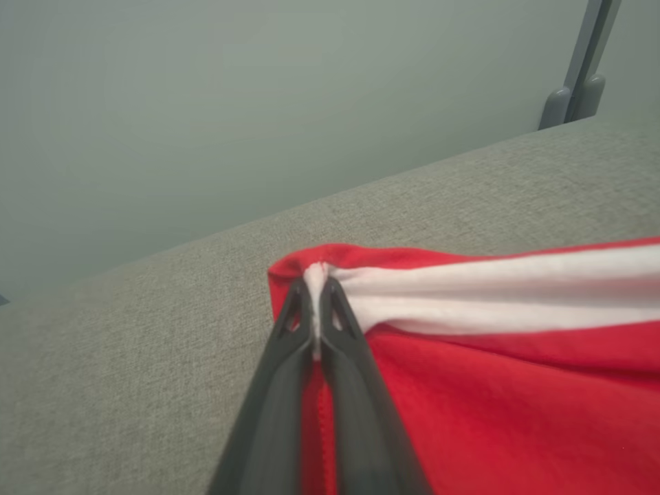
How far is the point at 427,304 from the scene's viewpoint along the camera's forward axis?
14.4cm

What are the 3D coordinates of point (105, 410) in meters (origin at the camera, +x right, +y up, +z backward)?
(-0.087, -0.063, -0.123)

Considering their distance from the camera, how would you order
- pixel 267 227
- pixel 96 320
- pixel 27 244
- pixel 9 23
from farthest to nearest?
pixel 27 244
pixel 9 23
pixel 267 227
pixel 96 320

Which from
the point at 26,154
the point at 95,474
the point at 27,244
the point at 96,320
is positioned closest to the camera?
the point at 95,474

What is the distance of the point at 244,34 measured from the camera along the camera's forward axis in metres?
0.357

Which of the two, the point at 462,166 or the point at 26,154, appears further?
the point at 26,154

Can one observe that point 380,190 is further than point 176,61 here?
No

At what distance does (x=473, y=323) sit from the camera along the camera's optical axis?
0.138 metres

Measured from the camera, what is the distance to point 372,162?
516 mm

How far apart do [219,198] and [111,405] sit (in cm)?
37.2

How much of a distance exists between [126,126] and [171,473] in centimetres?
38.2

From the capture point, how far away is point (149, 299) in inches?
6.53

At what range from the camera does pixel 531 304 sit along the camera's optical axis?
0.140 metres

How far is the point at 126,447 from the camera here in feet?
0.367

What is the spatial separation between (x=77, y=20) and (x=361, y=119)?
323mm

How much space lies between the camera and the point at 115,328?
15.4cm

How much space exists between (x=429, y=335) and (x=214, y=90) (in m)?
0.363

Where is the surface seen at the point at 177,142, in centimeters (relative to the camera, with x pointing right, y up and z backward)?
(-18.2, 12.5, -40.2)

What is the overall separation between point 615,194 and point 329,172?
1.214 feet

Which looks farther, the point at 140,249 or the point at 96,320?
the point at 140,249

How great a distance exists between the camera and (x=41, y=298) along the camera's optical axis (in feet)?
0.592

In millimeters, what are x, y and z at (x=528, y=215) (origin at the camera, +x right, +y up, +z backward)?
(99, 16, -169)

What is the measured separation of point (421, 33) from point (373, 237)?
14.50 inches
